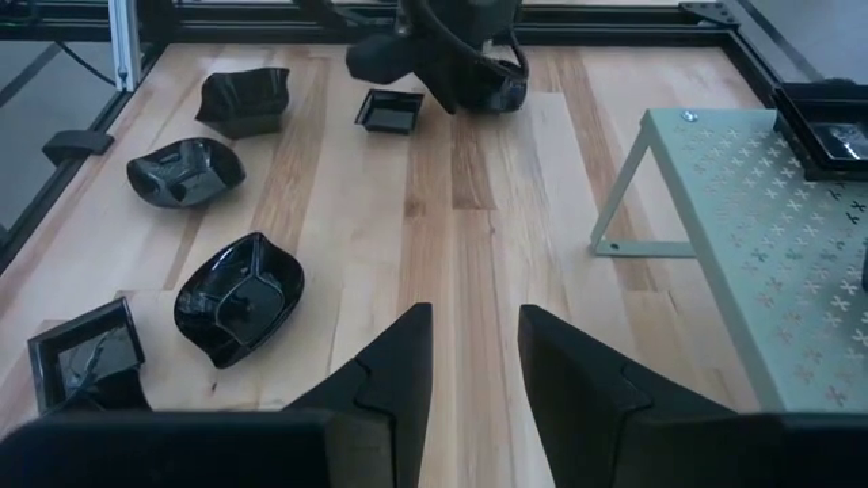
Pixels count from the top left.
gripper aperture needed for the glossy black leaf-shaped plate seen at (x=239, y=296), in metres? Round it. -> ~0.09 m.
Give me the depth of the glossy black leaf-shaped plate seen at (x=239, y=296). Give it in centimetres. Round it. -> ~34 cm.
